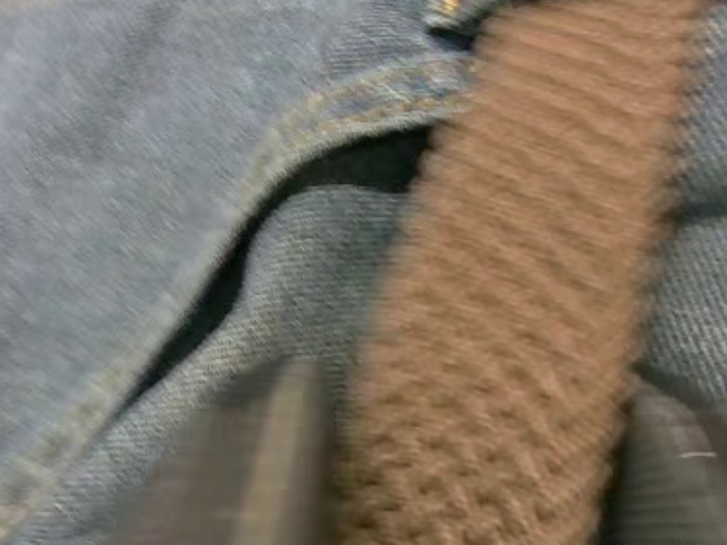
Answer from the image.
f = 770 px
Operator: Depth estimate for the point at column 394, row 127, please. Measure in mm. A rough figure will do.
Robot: 119mm
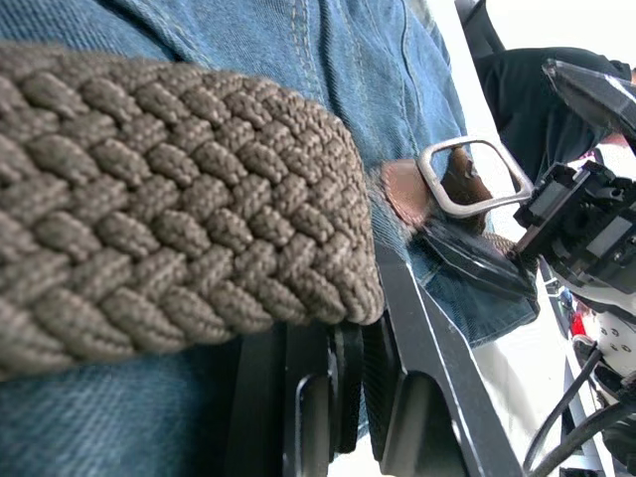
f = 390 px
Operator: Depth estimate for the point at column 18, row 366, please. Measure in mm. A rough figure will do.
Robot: 51mm
